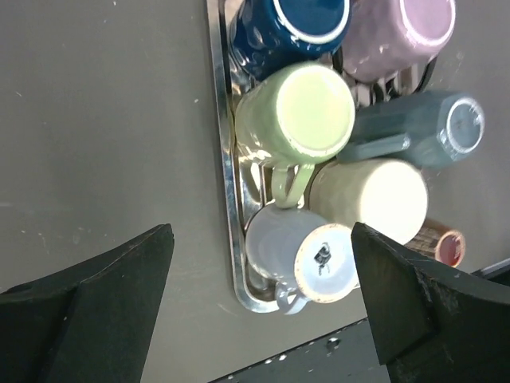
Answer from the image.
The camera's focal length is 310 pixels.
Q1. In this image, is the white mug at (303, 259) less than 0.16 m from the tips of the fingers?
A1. yes

